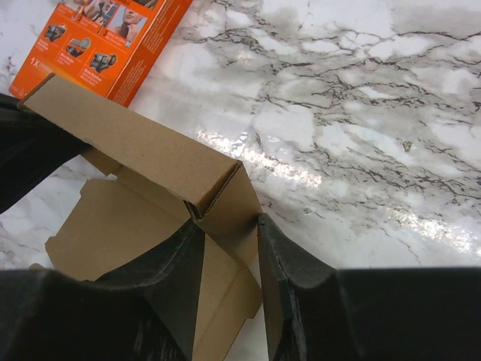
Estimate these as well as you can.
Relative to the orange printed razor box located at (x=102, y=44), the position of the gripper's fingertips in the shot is lower.
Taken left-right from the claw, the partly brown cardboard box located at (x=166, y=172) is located 0.023 metres to the left.
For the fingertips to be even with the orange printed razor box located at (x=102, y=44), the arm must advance 0.144 metres.
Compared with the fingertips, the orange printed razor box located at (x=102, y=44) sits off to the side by 0.100 metres to the left.
